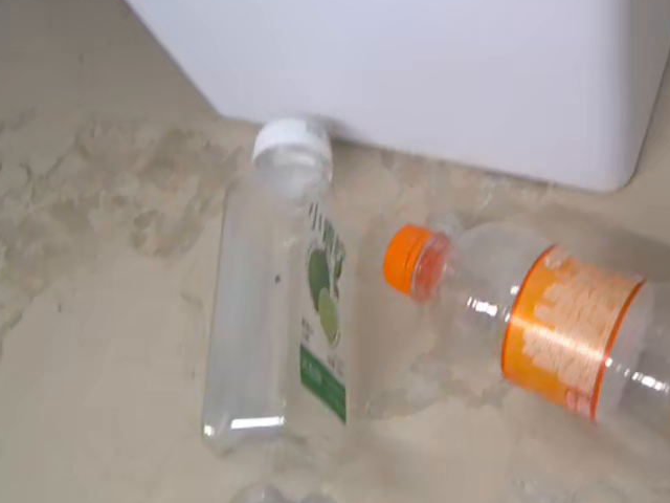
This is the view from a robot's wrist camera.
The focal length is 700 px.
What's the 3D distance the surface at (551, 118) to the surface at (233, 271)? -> approximately 15.2 cm
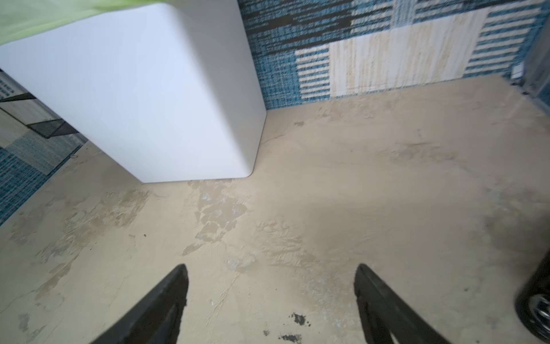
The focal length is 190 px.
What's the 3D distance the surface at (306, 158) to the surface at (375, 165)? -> approximately 11.2 cm
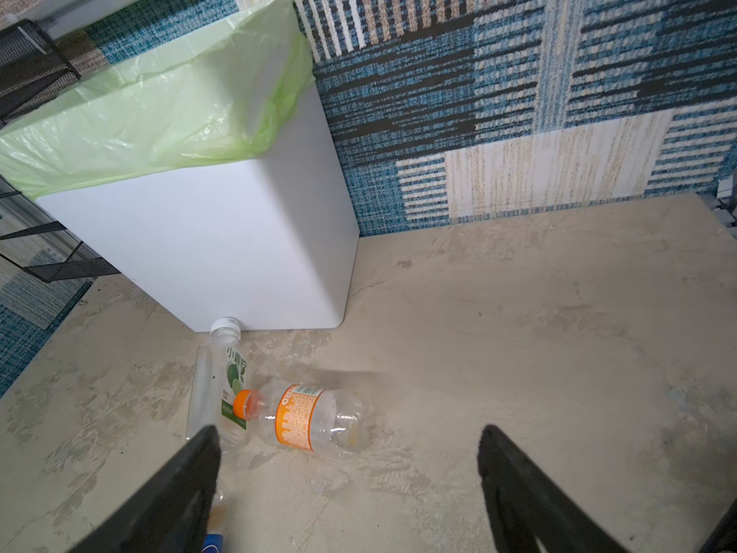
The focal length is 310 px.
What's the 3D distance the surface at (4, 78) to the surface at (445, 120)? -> approximately 60.1 cm
